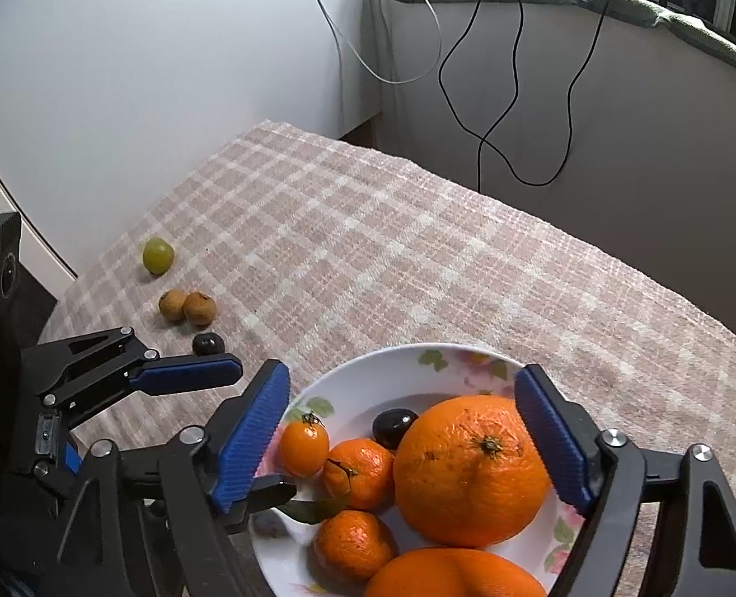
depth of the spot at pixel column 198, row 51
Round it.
Maybe 31 centimetres.

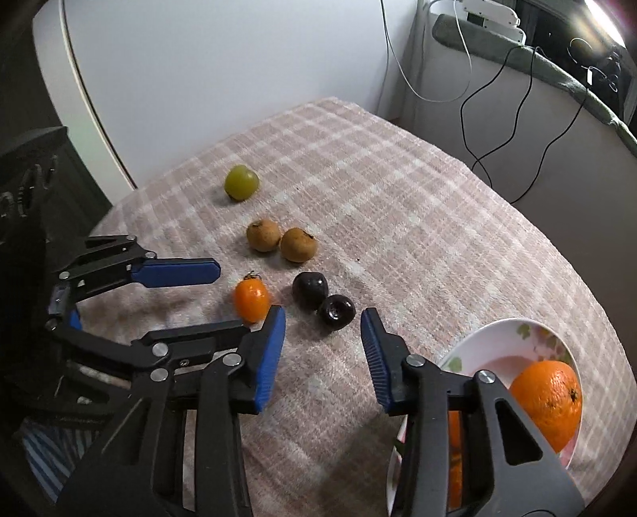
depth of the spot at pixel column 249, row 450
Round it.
Maybe 12 centimetres.

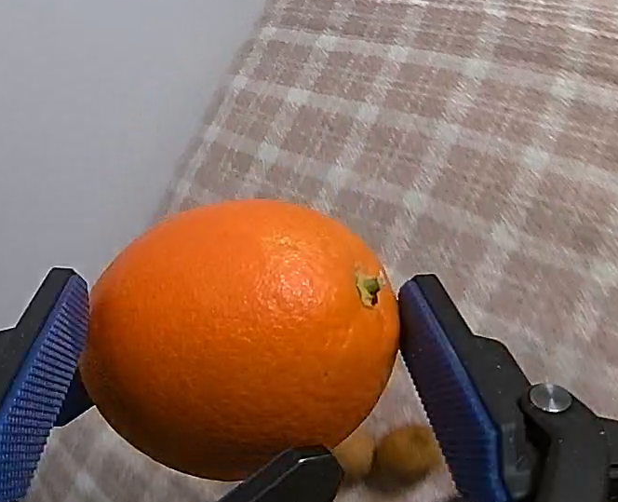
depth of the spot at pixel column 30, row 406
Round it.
Maybe 8 centimetres.

